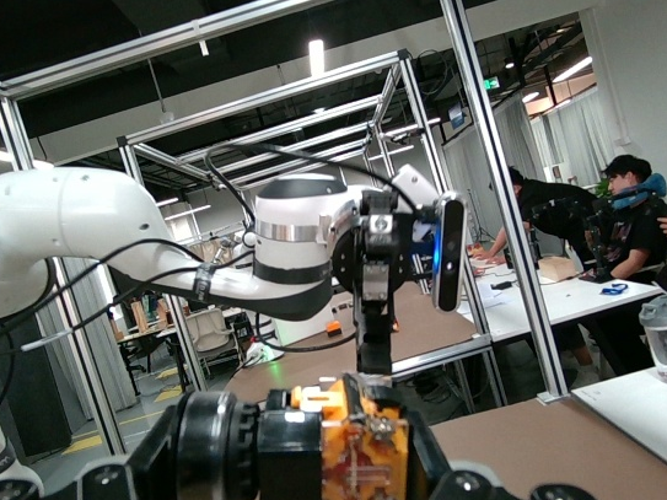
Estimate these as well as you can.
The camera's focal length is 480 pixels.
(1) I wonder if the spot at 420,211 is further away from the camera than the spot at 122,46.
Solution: no
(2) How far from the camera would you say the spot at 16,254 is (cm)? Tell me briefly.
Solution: 47.7 cm or so.
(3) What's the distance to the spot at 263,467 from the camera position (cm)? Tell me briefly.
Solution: 12.2 cm or so.
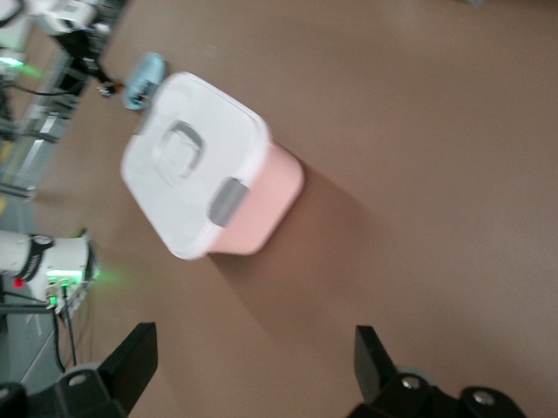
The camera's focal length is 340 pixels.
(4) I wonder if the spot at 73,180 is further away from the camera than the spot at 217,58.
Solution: yes
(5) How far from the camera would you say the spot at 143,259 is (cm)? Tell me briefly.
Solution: 79.6 cm or so.
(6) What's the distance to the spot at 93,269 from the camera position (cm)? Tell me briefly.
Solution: 92.7 cm or so.
